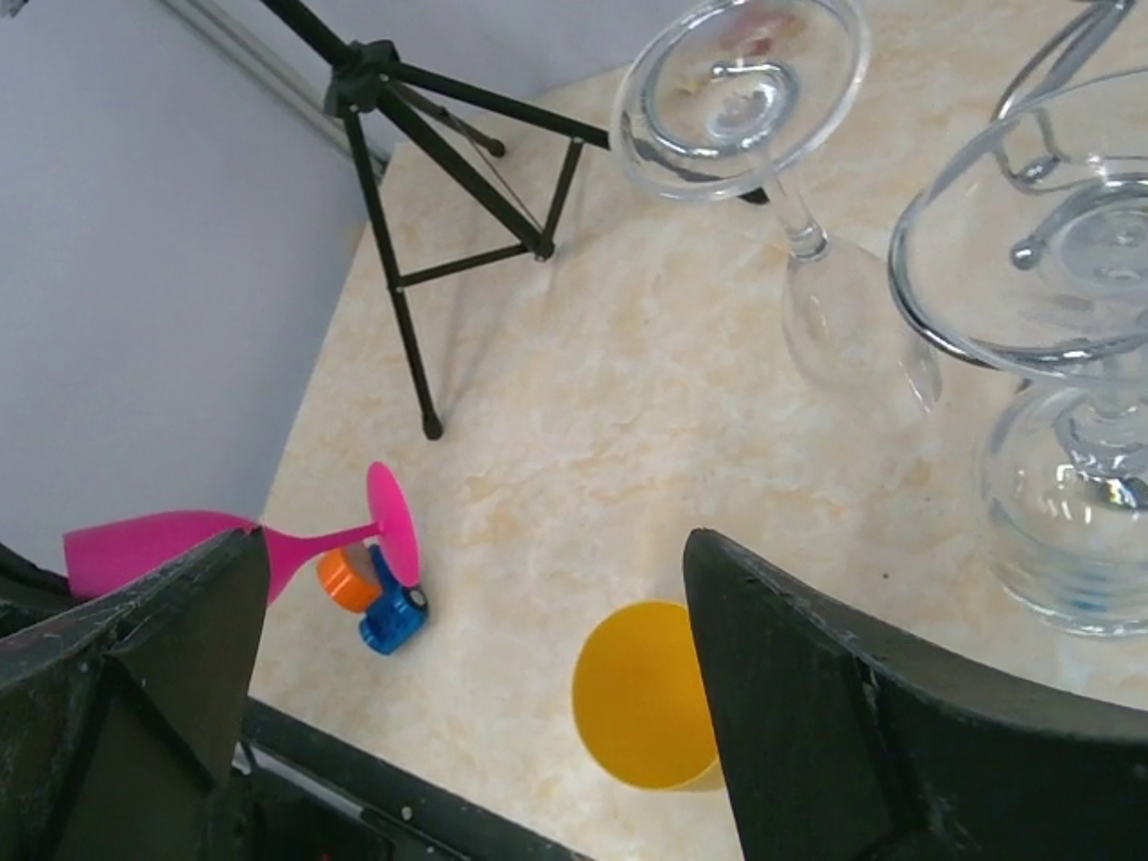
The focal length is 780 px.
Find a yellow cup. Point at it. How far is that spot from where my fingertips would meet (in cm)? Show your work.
Where the fingertips would meet: at (469, 543), depth ~ 14.9 cm
Yellow cup: at (639, 695), depth ~ 36.9 cm
Ahead = object depth - fingertip depth = 36.9 - 14.9 = 22.0 cm
Right of the fingertips ~ 7.5 cm
Down from the fingertips ~ 10.3 cm
Straight-line distance = sqrt(ahead**2 + right**2 + down**2) = sqrt(22.0**2 + 7.5**2 + 10.3**2) = 25.4 cm
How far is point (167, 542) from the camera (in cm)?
35.4
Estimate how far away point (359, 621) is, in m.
0.724
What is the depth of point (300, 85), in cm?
95.7
